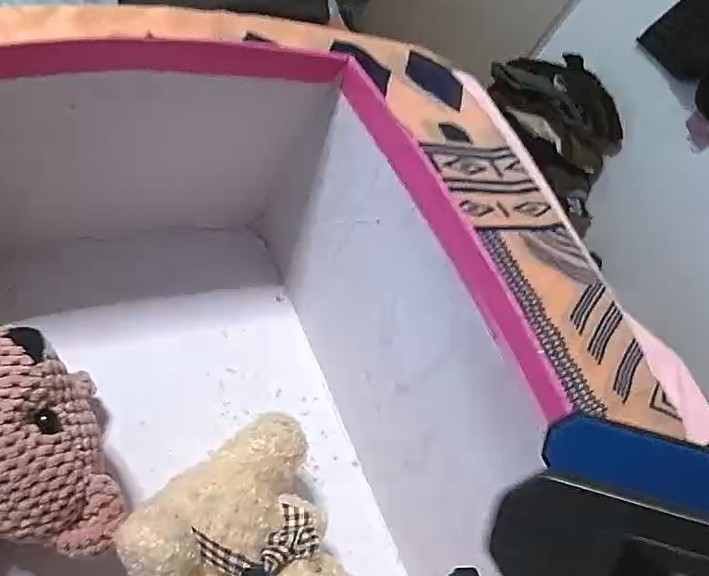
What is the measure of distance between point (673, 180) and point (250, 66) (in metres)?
1.47

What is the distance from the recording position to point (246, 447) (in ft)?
0.58

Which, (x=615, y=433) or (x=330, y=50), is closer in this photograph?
(x=615, y=433)

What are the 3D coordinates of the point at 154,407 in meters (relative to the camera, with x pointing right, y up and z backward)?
(-0.076, -0.042, -0.204)

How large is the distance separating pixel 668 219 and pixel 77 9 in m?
1.45

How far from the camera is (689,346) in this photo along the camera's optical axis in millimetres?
1340

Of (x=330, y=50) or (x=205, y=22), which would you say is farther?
(x=330, y=50)

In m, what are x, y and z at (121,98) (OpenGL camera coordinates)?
(-0.080, 0.072, -0.184)

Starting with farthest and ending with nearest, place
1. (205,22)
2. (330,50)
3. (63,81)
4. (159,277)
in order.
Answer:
1. (330,50)
2. (205,22)
3. (159,277)
4. (63,81)

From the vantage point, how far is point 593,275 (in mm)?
419

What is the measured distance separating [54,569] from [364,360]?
13.8 centimetres

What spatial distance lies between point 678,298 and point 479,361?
144.6cm

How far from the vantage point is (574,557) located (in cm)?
7.0

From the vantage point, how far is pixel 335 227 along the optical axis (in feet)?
0.76

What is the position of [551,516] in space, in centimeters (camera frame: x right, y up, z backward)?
(2.9, -3.2, -7.4)

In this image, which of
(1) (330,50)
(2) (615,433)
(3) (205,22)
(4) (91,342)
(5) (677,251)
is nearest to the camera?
(2) (615,433)

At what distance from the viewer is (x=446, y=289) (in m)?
0.18

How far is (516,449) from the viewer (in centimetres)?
16.1

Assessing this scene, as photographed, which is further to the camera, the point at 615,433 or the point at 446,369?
the point at 446,369

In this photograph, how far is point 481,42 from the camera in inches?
72.34

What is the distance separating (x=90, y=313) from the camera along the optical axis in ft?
0.71

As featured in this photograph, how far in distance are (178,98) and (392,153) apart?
0.08m

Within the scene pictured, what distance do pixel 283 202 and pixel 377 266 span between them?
2.75 inches
